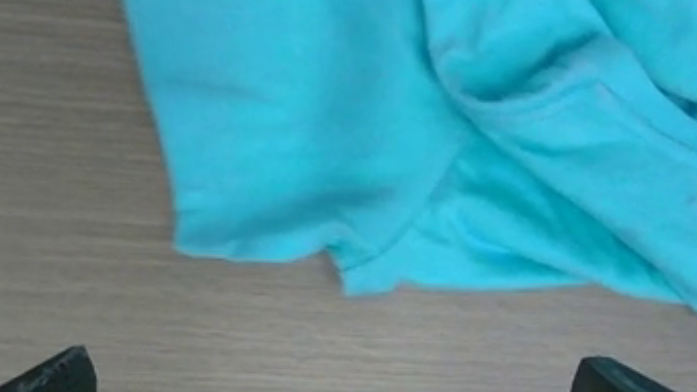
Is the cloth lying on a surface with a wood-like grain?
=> Yes, it is.
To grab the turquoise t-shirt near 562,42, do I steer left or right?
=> The turquoise t-shirt near 562,42? right.
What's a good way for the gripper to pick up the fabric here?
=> Pinch a raised fold gently and lift slowly so the cloth doesn't slip or snag.
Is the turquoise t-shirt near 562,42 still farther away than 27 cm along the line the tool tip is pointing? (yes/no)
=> No
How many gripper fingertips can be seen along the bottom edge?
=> Two fingertips.
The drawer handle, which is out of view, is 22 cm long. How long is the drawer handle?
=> 22 cm.
